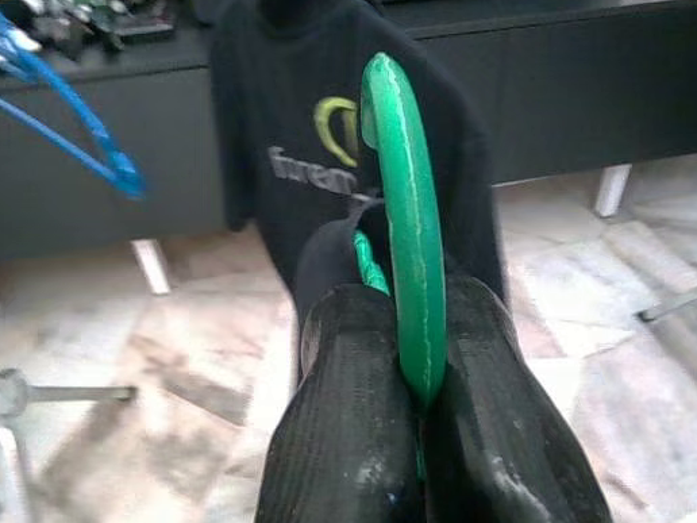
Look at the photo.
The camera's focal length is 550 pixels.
The segment joining the black T-shirt located at 337,156 and point 365,354 has a length of 443 mm.
The straight-line distance between point 593,243 and point 416,202 is 1379 mm.
The actual distance between point 630,464 and point 411,139 is close to 997 mm.
The distance of point 370,364 from point 69,335 is about 1327 mm.
The camera is separated from the black T-shirt located at 337,156 by 498 mm.
For point 411,139 versus point 630,464, the deeper object is point 630,464.
Checking point 416,202 against point 593,243, the one with less depth is point 416,202.
The camera sees point 365,354 at a depth of 68 mm.
